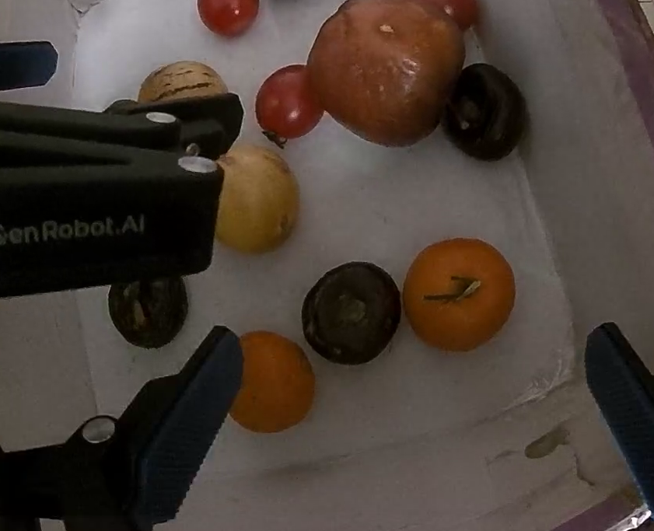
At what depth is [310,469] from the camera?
0.633ft

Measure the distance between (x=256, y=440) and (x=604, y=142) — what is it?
0.599 ft

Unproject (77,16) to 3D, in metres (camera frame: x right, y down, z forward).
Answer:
(-0.175, -0.155, 0.258)

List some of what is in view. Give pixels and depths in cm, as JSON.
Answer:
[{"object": "orange fruit", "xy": [274, 380], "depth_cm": 17.7}, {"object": "pale melon", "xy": [257, 199], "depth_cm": 18.3}, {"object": "striped melon", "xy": [179, 79], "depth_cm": 19.1}, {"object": "dark round fruit", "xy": [149, 311], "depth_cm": 20.3}]

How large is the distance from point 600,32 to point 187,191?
11.9 cm

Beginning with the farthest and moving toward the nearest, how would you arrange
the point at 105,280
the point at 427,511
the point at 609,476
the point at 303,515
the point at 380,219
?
the point at 380,219, the point at 303,515, the point at 427,511, the point at 609,476, the point at 105,280

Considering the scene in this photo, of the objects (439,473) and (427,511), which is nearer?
(427,511)

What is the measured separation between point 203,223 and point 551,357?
16.5 centimetres

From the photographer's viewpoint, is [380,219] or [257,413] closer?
[257,413]

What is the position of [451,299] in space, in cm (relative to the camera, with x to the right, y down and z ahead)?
(4.3, 1.2, 16.3)

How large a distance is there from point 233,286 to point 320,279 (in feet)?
0.159

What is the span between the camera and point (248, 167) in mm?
185

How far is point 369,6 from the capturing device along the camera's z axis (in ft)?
0.513

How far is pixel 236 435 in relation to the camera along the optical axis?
20.7 cm

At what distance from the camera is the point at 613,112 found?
0.115m

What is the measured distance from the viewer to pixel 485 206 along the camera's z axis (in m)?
0.201

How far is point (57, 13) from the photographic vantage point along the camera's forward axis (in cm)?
23.8

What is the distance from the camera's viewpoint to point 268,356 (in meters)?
0.181
